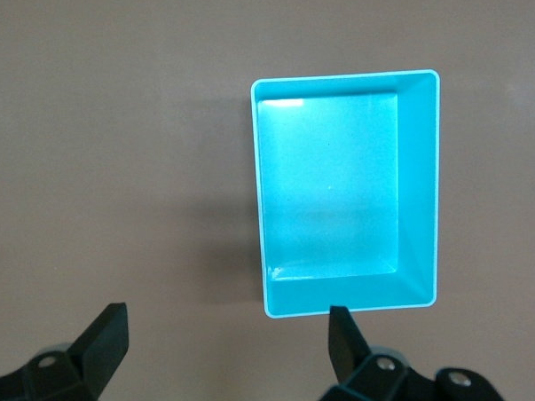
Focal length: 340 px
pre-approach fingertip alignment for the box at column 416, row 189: 256 millimeters to the right; 19 millimeters up
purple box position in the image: Can't see any purple box
